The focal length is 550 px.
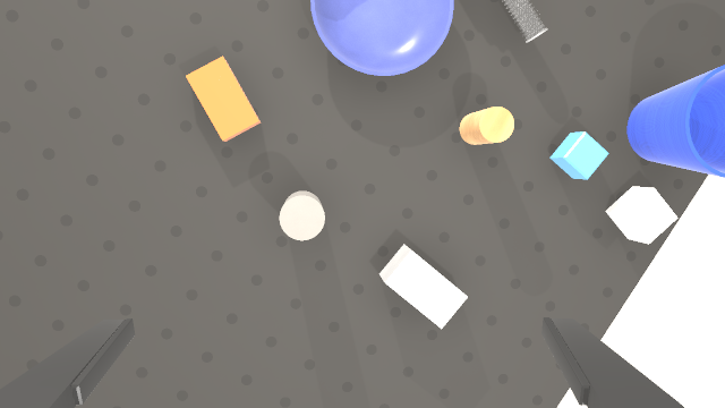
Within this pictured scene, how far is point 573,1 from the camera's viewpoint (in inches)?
18.38

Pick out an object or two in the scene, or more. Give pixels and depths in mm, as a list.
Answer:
- bowl [382, 32]: 449 mm
- cube [579, 155]: 448 mm
- block [423, 286]: 437 mm
- cylinder [301, 215]: 393 mm
- cup [670, 126]: 409 mm

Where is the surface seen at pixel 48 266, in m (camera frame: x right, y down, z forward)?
(-0.250, 0.050, 0.440)

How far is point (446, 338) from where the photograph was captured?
1.568ft

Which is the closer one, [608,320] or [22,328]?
[22,328]

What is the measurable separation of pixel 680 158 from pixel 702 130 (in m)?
0.08

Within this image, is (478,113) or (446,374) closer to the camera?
(478,113)

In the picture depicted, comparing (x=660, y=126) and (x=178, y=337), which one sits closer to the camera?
(x=660, y=126)

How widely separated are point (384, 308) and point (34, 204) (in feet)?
0.96

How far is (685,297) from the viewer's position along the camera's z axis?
0.79 meters

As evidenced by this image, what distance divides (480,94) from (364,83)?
9.9cm

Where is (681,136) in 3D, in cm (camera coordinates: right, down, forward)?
(22.8, -4.8, 39.6)

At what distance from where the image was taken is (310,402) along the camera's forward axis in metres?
0.47

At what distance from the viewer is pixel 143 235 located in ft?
1.46

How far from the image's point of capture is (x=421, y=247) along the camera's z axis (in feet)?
1.54

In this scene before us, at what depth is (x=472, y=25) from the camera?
1.508 feet

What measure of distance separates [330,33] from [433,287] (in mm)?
216

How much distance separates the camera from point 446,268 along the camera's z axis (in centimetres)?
47.3
